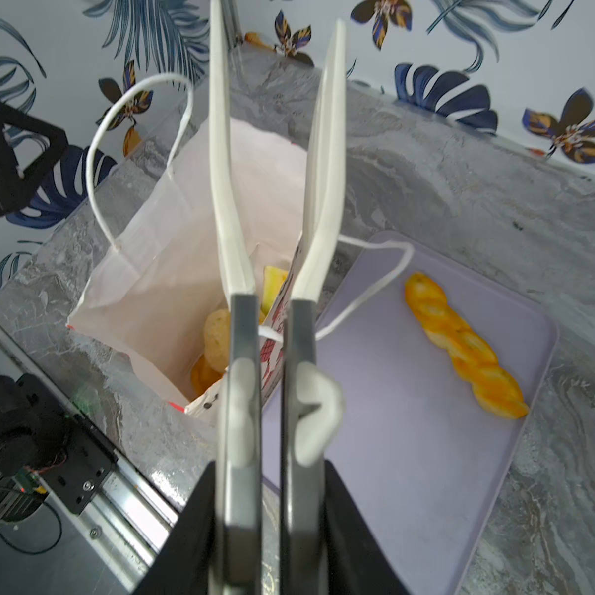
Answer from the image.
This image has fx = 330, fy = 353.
Query: For alignment with the loaf at (463,345), is a rightward move of the end effector required? True or false?
Result: True
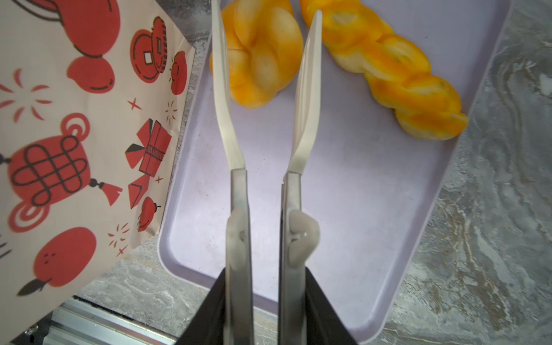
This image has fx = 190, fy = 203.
Query: For alignment with the long orange-golden twisted loaf at (388,68), is a rightward move of the end effector required? True or false?
Result: True
